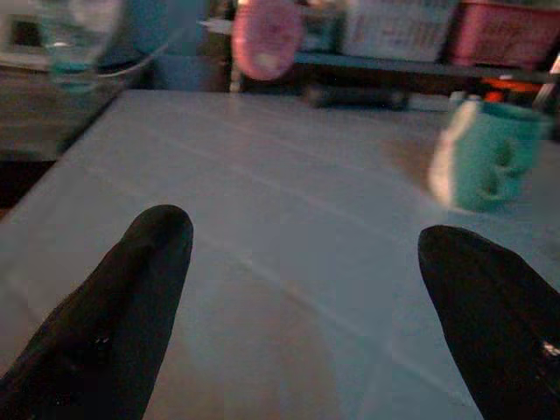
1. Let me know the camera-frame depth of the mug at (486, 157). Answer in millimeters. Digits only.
295
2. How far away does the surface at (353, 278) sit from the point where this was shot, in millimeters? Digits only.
223
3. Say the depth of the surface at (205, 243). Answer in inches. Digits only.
9.5
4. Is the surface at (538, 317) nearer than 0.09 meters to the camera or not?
yes
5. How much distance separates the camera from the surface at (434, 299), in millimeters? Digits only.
93
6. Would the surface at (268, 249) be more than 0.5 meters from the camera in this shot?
no
